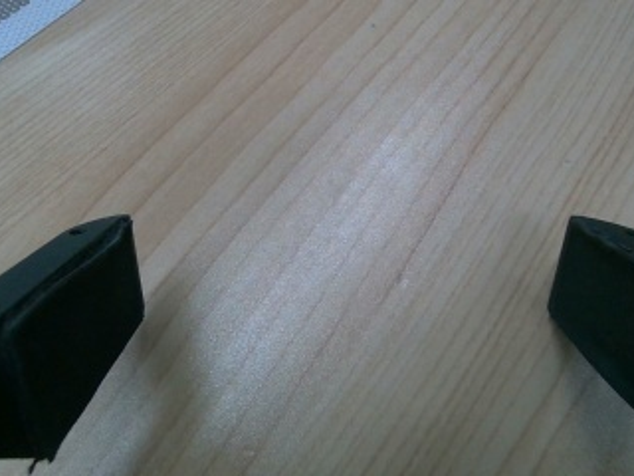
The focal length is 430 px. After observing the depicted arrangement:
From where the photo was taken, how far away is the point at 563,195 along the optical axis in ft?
0.36

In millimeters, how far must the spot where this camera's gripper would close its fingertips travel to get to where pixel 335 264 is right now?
9

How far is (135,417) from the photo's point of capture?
3.72 inches

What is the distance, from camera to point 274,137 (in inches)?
4.81

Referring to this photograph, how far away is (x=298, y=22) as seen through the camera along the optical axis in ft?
0.46

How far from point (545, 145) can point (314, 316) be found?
79 mm

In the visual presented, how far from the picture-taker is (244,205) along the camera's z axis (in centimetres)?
11.4

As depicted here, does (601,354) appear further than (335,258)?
No

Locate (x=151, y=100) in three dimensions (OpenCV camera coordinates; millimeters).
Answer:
(-50, -42, 130)

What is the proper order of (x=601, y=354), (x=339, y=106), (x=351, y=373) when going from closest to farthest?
(x=601, y=354), (x=351, y=373), (x=339, y=106)

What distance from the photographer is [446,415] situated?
0.09m

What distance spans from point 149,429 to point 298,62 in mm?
108

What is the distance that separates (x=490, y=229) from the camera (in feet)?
0.35

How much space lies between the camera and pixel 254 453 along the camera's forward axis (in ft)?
0.30

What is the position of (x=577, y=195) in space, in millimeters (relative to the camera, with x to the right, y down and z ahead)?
(68, -11, 111)

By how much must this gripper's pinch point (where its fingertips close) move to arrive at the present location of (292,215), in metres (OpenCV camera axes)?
(-0.017, -0.008, 0.001)

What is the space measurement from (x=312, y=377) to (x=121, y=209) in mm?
67

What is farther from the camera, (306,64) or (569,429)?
(306,64)

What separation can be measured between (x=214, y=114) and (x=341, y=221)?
0.05 meters

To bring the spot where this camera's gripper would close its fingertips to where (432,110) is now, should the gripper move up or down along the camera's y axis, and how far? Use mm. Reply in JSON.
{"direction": "up", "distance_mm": 39}

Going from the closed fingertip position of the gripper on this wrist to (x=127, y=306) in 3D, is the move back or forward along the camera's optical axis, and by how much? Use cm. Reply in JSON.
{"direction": "back", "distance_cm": 2.7}

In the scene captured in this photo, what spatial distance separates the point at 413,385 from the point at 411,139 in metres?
0.07

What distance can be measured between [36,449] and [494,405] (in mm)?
85

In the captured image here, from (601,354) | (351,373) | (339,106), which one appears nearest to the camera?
(601,354)

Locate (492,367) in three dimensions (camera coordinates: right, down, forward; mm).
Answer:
(39, 29, 95)

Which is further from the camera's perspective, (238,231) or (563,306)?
(238,231)

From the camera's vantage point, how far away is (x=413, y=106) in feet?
0.41
